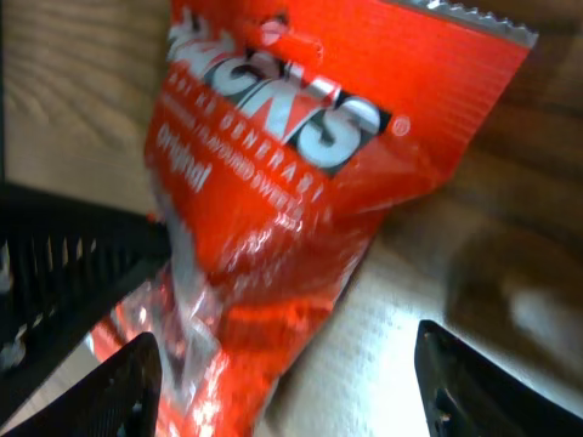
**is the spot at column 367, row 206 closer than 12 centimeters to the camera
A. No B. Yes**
B

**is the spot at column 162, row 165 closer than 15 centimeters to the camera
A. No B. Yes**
B

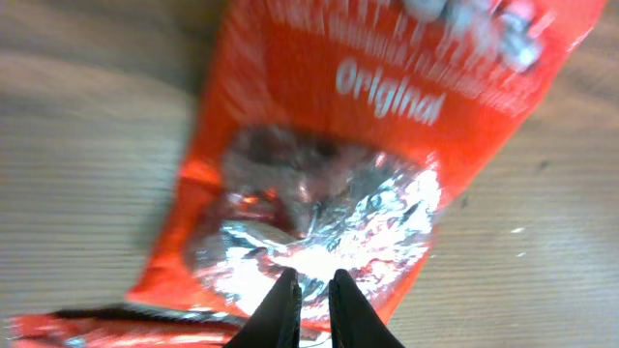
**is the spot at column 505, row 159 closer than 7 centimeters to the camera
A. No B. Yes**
A

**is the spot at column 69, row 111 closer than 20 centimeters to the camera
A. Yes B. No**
A

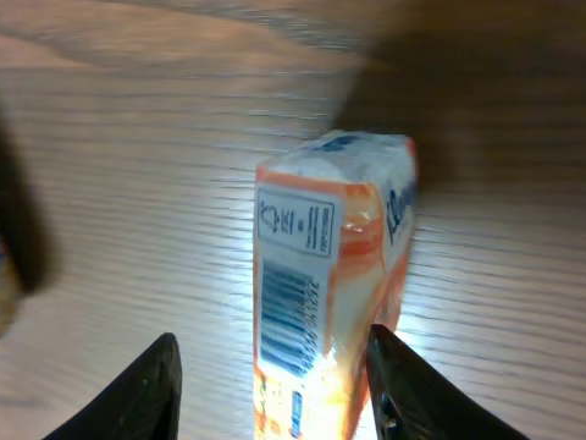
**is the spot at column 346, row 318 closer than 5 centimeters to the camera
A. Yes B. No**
B

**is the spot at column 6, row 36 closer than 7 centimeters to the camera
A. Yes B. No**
B

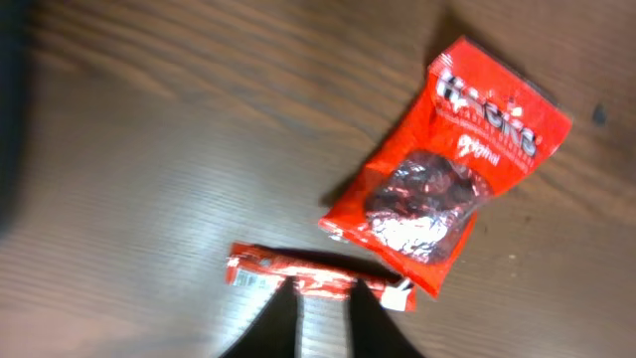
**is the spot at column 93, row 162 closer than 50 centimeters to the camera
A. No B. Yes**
B

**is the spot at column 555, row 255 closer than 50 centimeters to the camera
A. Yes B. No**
A

